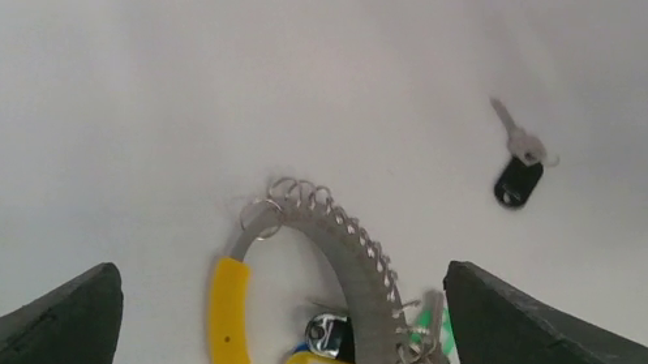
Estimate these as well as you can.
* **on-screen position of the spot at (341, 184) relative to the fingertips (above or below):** above
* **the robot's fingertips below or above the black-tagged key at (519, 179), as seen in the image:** below
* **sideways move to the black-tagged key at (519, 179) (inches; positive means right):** 5.8
